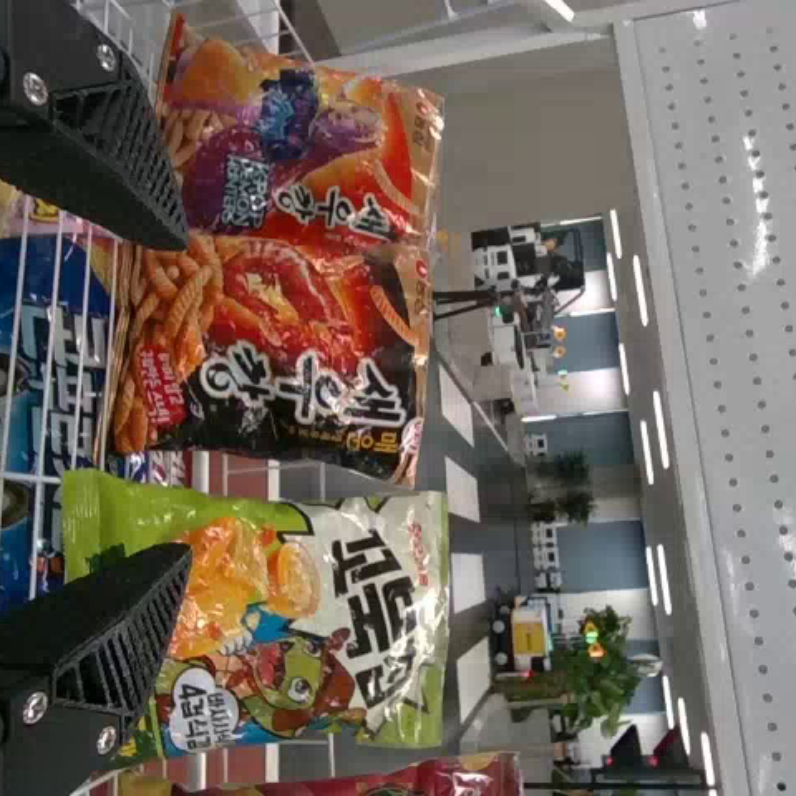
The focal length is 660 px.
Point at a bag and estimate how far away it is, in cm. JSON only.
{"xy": [314, 621], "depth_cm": 39.0}
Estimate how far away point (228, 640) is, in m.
0.365
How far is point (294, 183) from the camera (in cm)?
47.4
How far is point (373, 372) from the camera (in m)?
0.436
